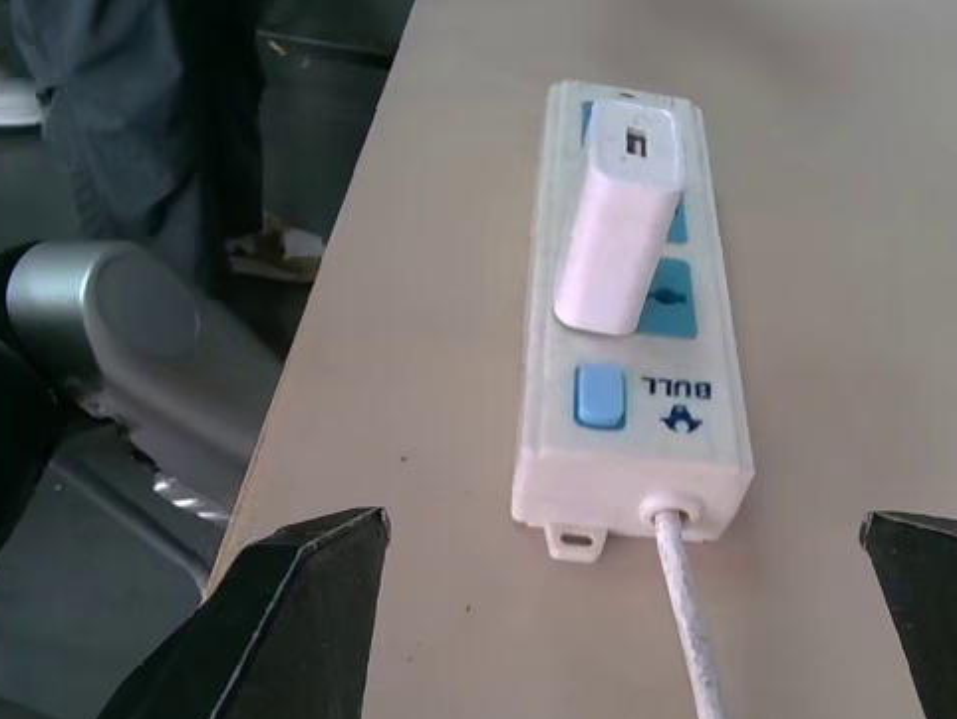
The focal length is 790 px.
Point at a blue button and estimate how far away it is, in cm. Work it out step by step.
Position in the image: (598, 400)
Opposite edges: (572, 397), (624, 397)
Span in the image = 624 - 572 = 52 px
Physical span ~ 1.2 cm
Distance from the camera = focal length * physical span / span in the image = 790 * 1.2 / 52 = 18.2 cm
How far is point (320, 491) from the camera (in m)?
0.208
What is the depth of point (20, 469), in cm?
36.3
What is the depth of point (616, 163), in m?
0.171
